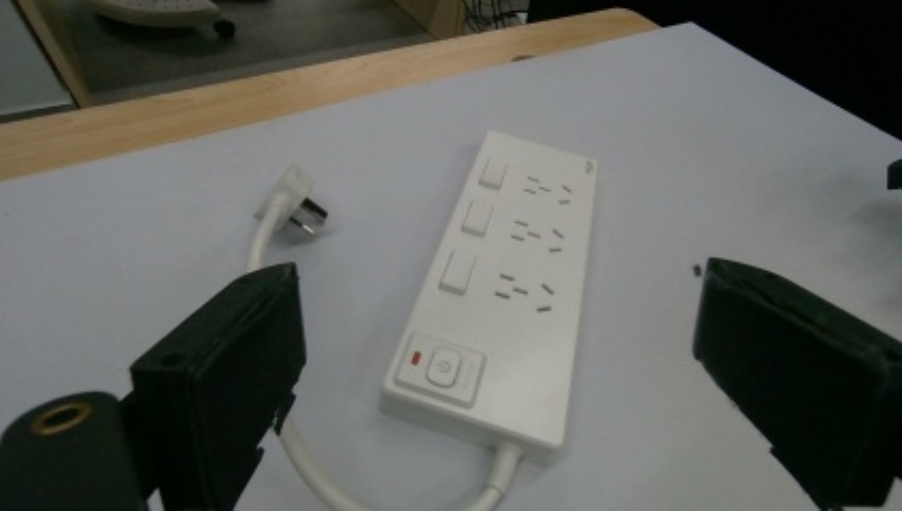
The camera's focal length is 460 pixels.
(1) Which way must the plug at pixel (303, 211) move to reach the power strip at pixel (479, 373), left or right?
Solution: right
(2) The gripper's maximum opening is 200 mm. Is the power strip at pixel (479, 373) narrow enough to go between the fingers? Write 1 for yes and 0 for no.
Solution: 1
(3) Picture-wise, does getting the plug at pixel (303, 211) to the power strip at pixel (479, 373) require moving it down or up?
Solution: down
